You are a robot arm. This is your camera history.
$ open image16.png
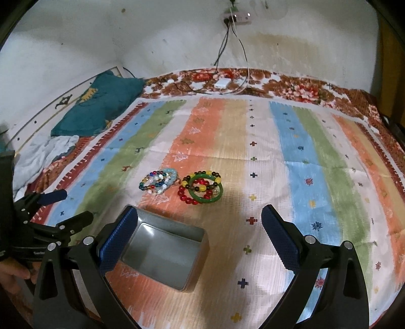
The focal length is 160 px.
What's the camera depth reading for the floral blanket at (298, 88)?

About 680 millimetres.

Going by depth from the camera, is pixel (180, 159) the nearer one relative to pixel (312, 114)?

Yes.

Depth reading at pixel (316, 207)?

About 255 millimetres.

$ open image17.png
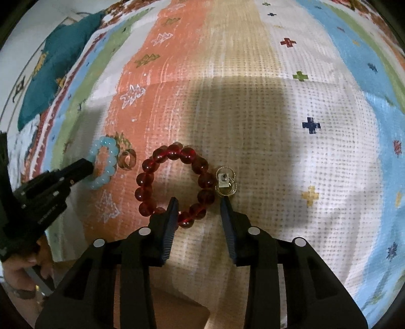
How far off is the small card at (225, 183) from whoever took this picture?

About 115 millimetres.

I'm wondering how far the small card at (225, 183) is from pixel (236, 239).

About 49 millimetres.

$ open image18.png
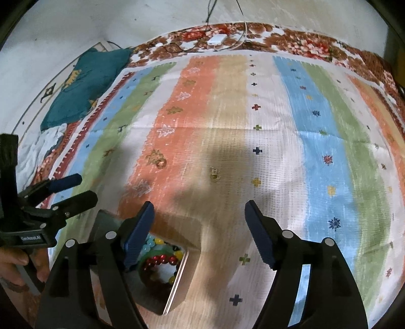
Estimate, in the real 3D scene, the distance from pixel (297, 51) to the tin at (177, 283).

About 825 millimetres.

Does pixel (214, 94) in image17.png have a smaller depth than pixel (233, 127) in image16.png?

Yes.

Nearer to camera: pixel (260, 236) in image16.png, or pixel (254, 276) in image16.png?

Pixel (254, 276) in image16.png.

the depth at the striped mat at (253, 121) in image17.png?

About 119 millimetres.

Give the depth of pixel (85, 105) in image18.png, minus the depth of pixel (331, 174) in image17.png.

396 millimetres.

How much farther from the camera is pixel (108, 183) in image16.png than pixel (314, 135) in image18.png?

125 millimetres.

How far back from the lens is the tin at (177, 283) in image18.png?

About 125 millimetres.

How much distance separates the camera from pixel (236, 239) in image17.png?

About 73 millimetres.

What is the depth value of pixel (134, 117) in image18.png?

About 389 millimetres.

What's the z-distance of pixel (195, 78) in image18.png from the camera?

About 432 millimetres.

